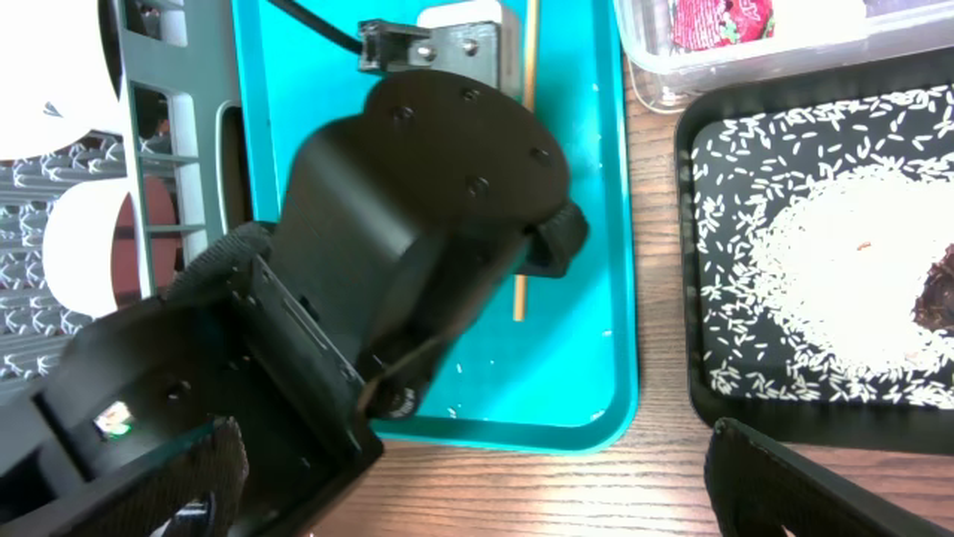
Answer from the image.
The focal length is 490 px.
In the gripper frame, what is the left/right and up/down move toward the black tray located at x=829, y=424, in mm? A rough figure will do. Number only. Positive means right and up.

(198, -120)

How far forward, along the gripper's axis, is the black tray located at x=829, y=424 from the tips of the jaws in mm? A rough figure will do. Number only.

137

